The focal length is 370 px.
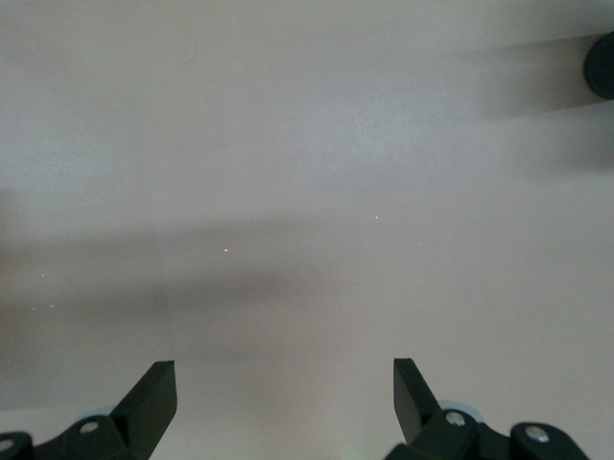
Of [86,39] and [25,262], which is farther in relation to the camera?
[25,262]

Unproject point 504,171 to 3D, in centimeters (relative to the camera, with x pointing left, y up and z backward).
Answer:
(-30.1, 9.3, -57.0)

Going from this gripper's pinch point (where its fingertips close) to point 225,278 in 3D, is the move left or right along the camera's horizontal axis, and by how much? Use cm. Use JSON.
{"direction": "left", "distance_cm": 12.6}

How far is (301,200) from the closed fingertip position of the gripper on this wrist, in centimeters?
43.4

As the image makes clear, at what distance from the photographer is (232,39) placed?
1.793ft

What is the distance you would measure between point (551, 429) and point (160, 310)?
61.6 cm

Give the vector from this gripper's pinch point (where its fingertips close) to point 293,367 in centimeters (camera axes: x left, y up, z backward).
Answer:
(1.7, -17.3, -46.9)

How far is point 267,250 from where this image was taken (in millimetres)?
599

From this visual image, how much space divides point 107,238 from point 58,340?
0.686ft

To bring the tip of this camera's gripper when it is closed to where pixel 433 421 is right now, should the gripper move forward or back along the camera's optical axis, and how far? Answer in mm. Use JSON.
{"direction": "back", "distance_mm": 56}

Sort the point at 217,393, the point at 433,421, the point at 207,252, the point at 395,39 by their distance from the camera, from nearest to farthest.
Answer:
the point at 433,421 < the point at 395,39 < the point at 207,252 < the point at 217,393

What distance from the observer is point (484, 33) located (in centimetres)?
53.7

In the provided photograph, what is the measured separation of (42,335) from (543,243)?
0.849m

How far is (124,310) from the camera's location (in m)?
0.622

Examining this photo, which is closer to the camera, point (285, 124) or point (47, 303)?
point (285, 124)

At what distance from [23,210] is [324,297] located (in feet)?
1.672

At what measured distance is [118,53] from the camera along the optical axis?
0.553 m

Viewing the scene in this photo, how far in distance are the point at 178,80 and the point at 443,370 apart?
63.3cm

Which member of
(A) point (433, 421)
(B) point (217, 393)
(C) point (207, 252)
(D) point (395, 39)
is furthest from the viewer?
(B) point (217, 393)

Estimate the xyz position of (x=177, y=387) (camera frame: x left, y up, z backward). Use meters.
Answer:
(0.231, -0.273, -0.644)

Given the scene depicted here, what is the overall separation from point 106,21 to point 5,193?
316mm

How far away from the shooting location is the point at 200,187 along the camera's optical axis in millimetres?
584

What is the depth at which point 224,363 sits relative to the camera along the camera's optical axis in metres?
0.634

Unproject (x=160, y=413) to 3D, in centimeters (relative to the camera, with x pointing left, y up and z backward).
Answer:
(5.5, -6.8, -13.7)

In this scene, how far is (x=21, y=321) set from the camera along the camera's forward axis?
0.629 meters

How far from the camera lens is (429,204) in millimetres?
581

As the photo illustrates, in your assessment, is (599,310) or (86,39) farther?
(599,310)
